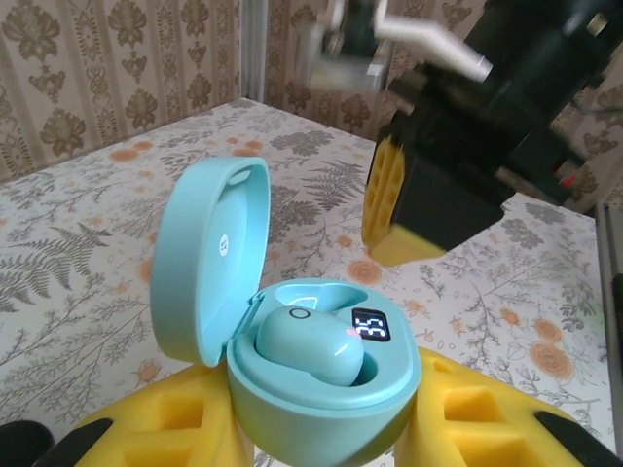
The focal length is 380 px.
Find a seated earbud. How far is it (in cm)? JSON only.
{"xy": [310, 341], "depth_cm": 6.8}
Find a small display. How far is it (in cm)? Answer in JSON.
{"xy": [368, 321], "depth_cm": 8.8}
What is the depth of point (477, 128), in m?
0.168
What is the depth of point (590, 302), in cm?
44.1
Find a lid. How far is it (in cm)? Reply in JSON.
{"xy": [193, 323], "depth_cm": 5.6}
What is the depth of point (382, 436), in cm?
6.5
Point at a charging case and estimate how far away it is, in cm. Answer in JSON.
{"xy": [310, 422], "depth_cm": 6.1}
